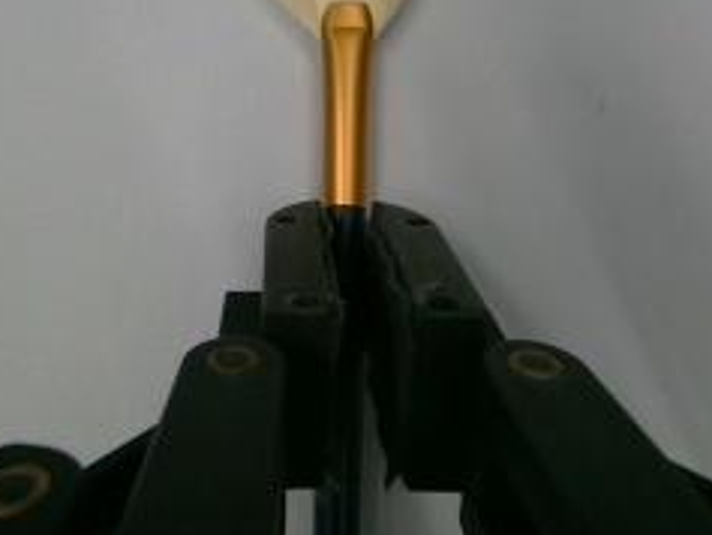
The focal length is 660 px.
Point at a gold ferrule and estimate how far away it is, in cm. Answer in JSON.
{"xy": [346, 19], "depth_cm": 8.9}
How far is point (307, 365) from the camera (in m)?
0.07
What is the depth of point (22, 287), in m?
0.11
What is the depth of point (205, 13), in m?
0.12
